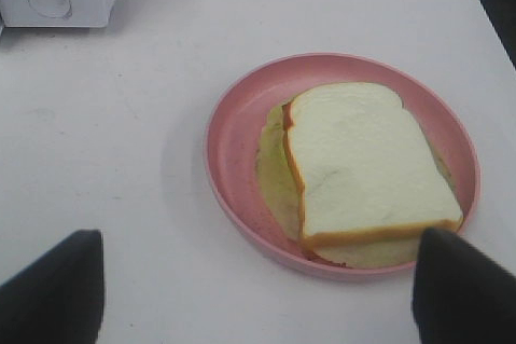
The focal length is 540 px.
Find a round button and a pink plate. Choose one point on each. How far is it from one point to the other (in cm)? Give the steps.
Round button: pixel (47, 0), depth: about 48.0 cm
Pink plate: pixel (238, 117), depth: about 45.1 cm
Offset in the image plane: about 19.9 cm
Depth offset = 48.0 - 45.1 = 2.9 cm
Total distance = sqrt(offset in the image plane^2 + depth offset^2) = sqrt(19.9^2 + 2.9^2) = 20.1 cm
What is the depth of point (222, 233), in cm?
39.4
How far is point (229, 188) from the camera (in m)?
0.409
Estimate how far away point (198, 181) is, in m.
0.422
